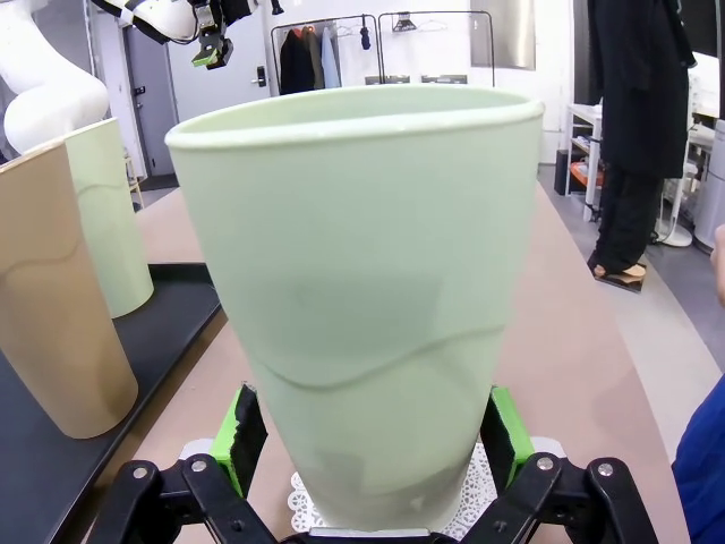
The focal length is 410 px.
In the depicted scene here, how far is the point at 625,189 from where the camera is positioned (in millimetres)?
1632

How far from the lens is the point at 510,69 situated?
10.509 feet

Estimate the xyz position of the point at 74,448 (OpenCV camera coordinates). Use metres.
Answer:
(-0.172, 0.096, 0.183)

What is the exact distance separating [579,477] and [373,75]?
3833 mm

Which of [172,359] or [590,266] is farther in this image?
[590,266]

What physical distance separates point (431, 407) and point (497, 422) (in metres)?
0.041

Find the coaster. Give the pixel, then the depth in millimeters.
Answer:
(480, 492), 160 millimeters

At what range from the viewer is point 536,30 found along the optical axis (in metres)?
2.976

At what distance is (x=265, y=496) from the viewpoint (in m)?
0.169

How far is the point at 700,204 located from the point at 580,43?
75.11 inches

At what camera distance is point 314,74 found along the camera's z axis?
3.275 meters

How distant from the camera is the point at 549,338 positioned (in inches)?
9.87

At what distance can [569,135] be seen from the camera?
2.848 meters

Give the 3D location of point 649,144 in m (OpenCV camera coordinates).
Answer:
(1.190, -0.586, 1.383)

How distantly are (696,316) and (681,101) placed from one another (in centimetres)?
98.1

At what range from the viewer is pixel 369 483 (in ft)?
0.329

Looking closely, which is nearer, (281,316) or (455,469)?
(281,316)

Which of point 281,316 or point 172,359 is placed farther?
point 172,359
